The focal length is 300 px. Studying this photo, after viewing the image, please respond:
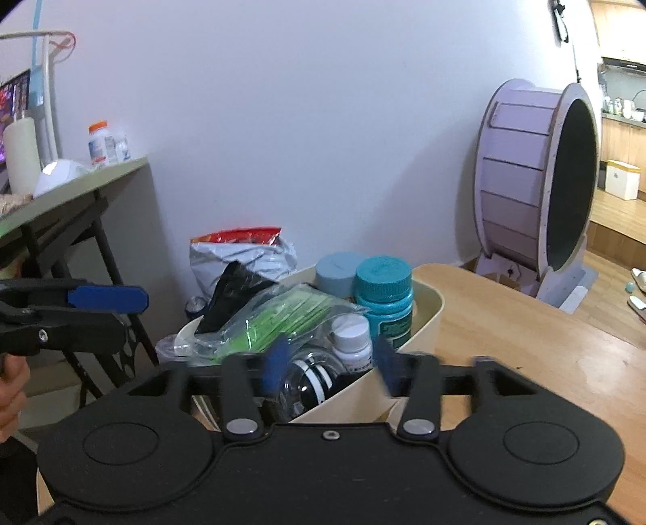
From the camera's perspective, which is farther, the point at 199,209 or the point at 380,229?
the point at 380,229

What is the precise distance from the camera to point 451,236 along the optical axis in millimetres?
1145

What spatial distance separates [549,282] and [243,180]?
3.593 ft

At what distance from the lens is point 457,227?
1.14 metres

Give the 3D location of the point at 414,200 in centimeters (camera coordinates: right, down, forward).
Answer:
(28.1, -23.0, 97.5)

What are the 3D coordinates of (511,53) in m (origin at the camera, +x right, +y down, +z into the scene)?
(0.833, -0.989, 0.936)

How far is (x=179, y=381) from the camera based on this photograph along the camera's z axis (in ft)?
0.26

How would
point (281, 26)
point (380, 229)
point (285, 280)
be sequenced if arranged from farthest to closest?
point (380, 229), point (281, 26), point (285, 280)

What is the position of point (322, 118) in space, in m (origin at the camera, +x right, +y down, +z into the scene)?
(-0.022, -0.393, 0.724)

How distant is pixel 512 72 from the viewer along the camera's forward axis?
38.60 inches

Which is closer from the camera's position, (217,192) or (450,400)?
(450,400)

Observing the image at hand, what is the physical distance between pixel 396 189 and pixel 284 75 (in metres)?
0.49

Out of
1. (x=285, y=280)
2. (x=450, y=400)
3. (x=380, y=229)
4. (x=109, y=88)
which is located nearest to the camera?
(x=450, y=400)

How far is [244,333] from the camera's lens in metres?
0.21

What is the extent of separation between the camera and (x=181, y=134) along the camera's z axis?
1.911 ft

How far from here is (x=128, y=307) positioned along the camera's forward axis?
16.5 cm

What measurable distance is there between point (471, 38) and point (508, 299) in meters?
1.10

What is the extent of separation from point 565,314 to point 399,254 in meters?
0.77

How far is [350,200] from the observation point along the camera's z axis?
2.828 feet

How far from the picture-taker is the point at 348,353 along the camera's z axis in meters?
0.22

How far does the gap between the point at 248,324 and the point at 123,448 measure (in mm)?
175

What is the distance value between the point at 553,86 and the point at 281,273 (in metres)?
1.89

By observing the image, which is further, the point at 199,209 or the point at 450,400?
the point at 199,209
